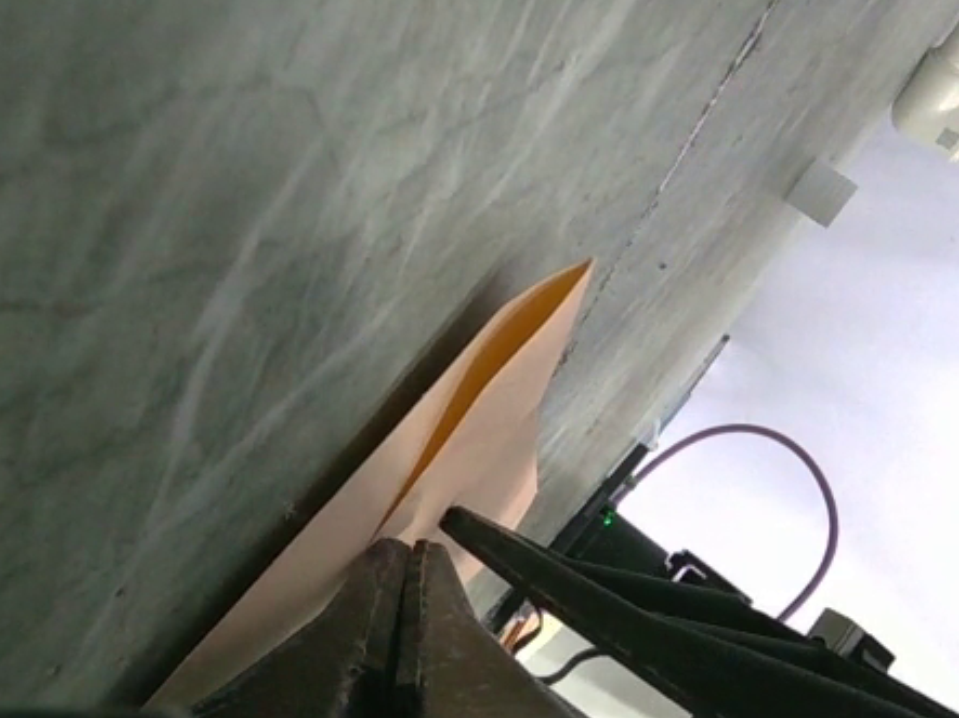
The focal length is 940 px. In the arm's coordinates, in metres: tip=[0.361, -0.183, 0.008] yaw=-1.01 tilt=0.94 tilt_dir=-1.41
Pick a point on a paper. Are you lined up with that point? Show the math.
Paper: pixel (464, 435)
Going straight down, the gripper lands at: (407, 556)
Error right in the image ≈ 0.016 m
Error up in the image ≈ 0.020 m
Image right, in the arm's axes = (cos(yaw), sin(yaw)) = (cos(-1.01), sin(-1.01)) = (0.532, -0.847)
Image up, in the arm's axes = (-sin(yaw), cos(yaw)) = (0.847, 0.532)
Move = error right × image right + error up × image up = 0.016 × (0.532, -0.847) + 0.020 × (0.847, 0.532) = (0.025, -0.003) m
Target = tip + move = (0.361, -0.183) + (0.025, -0.003) = (0.386, -0.186) m
Length of the move = √(0.025² + (-0.003)²) = 0.025 m
Lined up (within 0.02 m)? 0.025 ≥ 0.02, so no
